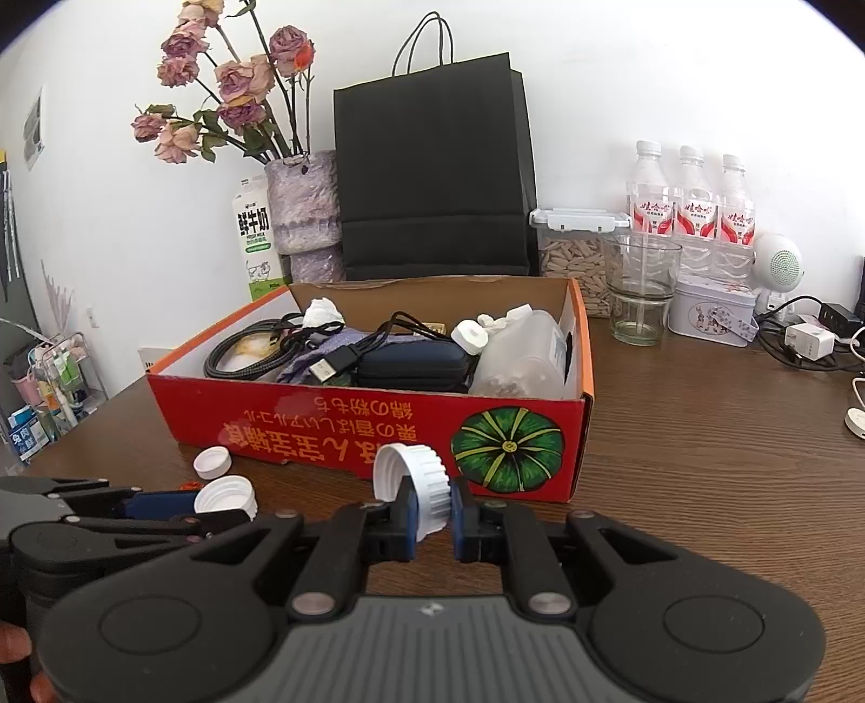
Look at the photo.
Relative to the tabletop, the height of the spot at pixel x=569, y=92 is 29.7 cm.
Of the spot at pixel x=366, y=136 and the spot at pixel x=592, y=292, the spot at pixel x=592, y=292 is lower.
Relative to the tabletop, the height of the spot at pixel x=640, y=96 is 29.8 cm.
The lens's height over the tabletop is 17.0 cm.
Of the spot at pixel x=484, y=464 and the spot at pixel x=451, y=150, the spot at pixel x=484, y=464 is lower.
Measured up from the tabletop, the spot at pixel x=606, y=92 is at 29.9 cm.
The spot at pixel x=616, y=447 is 0.0 cm above the tabletop.
